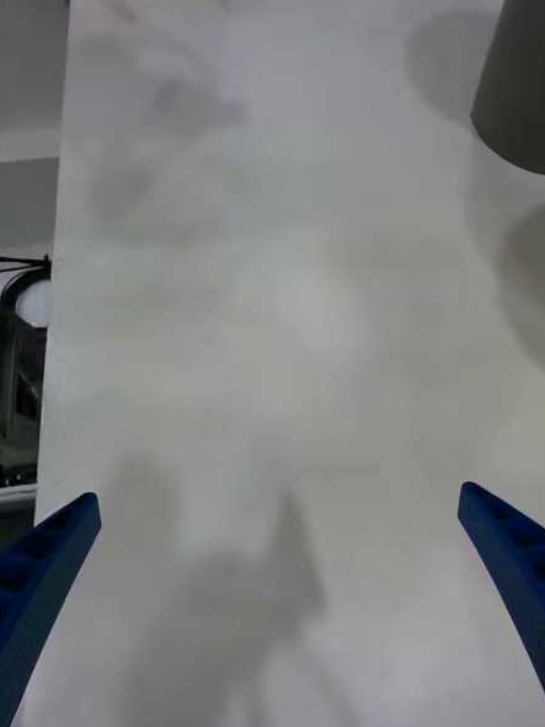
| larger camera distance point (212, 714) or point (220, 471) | Point (220, 471) |
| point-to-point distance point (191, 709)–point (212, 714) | 1.2 centimetres |
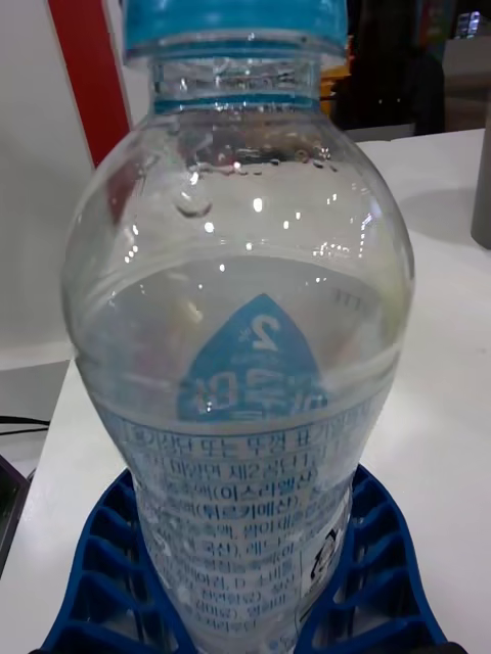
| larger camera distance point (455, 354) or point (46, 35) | Point (46, 35) |
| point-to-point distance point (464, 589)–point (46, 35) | 110.1 centimetres |
